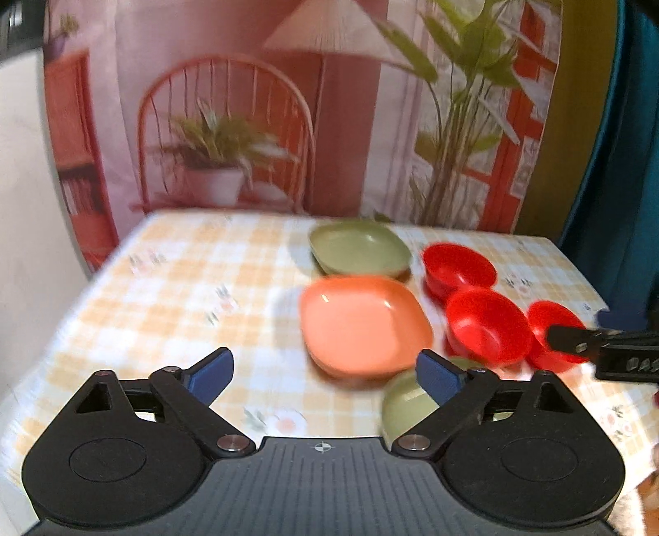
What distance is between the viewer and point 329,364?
0.983 feet

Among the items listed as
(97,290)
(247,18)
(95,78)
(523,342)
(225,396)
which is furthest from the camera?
(95,78)

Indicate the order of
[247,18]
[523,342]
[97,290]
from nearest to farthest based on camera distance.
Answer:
[523,342]
[97,290]
[247,18]

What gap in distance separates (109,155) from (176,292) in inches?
19.80

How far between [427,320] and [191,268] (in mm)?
349

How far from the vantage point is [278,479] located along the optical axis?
4.8 centimetres

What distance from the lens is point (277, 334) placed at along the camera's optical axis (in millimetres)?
362

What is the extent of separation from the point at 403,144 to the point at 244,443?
2.089ft

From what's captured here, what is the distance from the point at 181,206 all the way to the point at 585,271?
3.314 ft

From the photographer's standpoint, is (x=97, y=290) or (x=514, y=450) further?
(x=97, y=290)

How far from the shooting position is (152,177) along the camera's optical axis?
638 mm

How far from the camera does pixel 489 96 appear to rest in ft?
1.596

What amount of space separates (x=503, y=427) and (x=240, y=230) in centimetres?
53.7

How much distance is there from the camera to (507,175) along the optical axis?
23.30 inches

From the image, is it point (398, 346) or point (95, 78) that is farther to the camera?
point (95, 78)

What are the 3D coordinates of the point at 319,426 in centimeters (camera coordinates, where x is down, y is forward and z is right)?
(14.3, 27.3, -0.3)

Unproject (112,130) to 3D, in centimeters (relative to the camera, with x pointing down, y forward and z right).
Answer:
(-35.7, 55.1, -51.0)

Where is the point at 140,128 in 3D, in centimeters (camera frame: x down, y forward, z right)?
(-34.6, 55.6, -42.0)

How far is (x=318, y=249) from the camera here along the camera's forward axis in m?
0.488

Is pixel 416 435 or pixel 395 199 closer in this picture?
pixel 416 435

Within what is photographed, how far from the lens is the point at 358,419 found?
0.282 metres

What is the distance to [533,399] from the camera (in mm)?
68

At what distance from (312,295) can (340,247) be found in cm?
15.2
